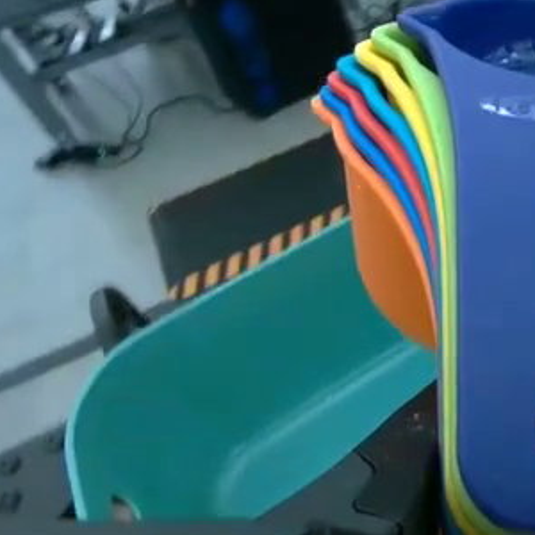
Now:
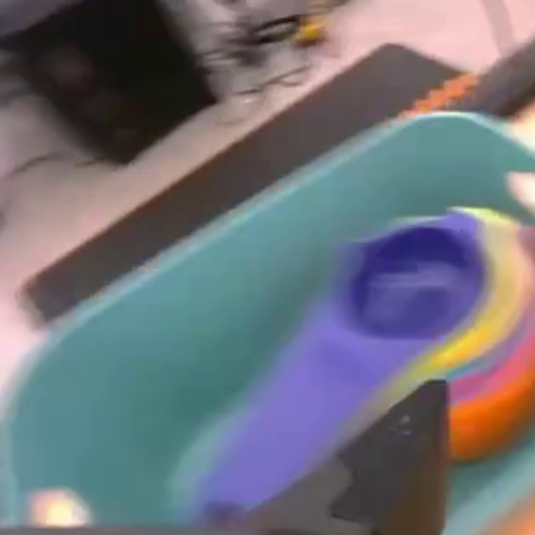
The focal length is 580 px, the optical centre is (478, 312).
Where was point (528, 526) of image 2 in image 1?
out of view
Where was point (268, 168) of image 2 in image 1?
hidden
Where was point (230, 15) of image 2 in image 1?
out of view
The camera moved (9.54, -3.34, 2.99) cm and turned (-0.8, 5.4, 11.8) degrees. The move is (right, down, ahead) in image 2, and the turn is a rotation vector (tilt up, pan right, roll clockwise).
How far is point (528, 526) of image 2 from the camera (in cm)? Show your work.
Same point in image 1: out of view, so can't triangulate
Depth ≈ 21.9 cm
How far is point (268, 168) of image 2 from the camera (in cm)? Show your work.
Same point in image 1: hidden, so can't triangulate
Depth ≈ 122.2 cm
